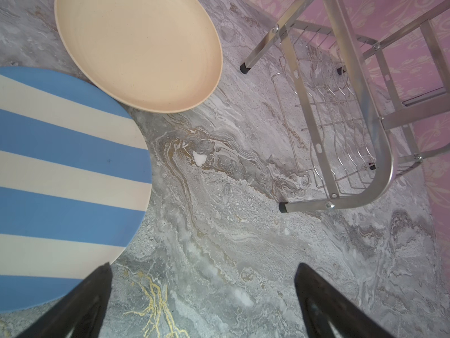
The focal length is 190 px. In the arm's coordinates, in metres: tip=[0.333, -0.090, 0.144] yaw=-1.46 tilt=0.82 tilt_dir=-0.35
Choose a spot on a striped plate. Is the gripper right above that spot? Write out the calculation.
Striped plate: pixel (43, 162)
Spot straight below the gripper: (149, 243)
Offset right in the image ≈ -0.106 m
Offset up in the image ≈ 0.075 m
Image right, in the arm's axes = (cos(yaw), sin(yaw)) = (cos(-1.46), sin(-1.46)) = (0.111, -0.994)
Image up, in the arm's axes = (-sin(yaw), cos(yaw)) = (0.994, 0.111)
Move = offset right · image right + offset up · image up = -0.106 · (0.111, -0.994) + 0.075 · (0.994, 0.111) = (0.063, 0.114) m
New position = tip + move = (0.333, -0.090) + (0.063, 0.114) = (0.396, 0.024) m
Length of the move = √(0.063² + 0.114²) = 0.130 m
Lined up (within 0.02 m)? 0.130 ≥ 0.02, so no
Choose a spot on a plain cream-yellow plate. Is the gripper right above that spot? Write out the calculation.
Plain cream-yellow plate: pixel (144, 47)
Spot straight below the gripper: (149, 243)
Offset right in the image ≈ -0.022 m
Offset up in the image ≈ 0.233 m
Image right, in the arm's axes = (cos(yaw), sin(yaw)) = (cos(-1.46), sin(-1.46)) = (0.111, -0.994)
Image up, in the arm's axes = (-sin(yaw), cos(yaw)) = (0.994, 0.111)
Move = offset right · image right + offset up · image up = -0.022 · (0.111, -0.994) + 0.233 · (0.994, 0.111) = (0.229, 0.048) m
New position = tip + move = (0.333, -0.090) + (0.229, 0.048) = (0.562, -0.042) m
Length of the move = √(0.229² + 0.048²) = 0.234 m
Lined up (within 0.02 m)? 0.234 ≥ 0.02, so no
